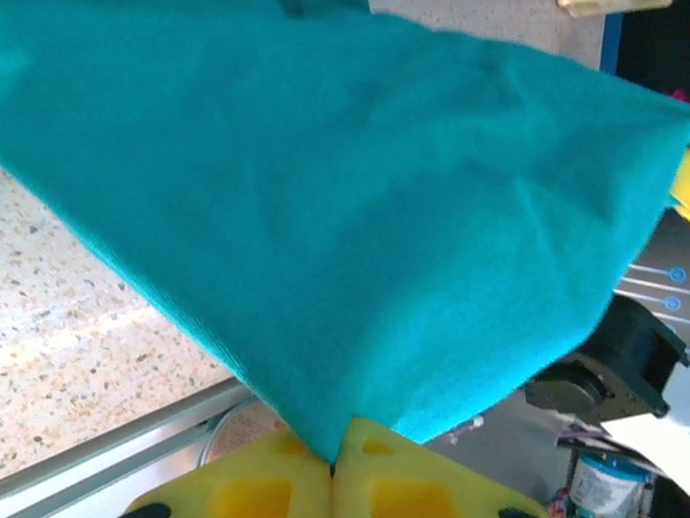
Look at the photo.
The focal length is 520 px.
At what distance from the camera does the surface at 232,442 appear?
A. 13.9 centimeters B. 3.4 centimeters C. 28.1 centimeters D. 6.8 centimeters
C.
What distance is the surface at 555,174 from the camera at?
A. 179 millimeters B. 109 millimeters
A.
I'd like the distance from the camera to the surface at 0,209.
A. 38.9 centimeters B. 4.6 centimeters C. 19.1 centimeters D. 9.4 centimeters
C.
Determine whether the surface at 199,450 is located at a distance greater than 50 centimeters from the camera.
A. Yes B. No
B.
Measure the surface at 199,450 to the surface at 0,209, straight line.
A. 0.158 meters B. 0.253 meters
A.
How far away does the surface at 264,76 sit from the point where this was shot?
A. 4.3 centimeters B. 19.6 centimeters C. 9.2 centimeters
B.
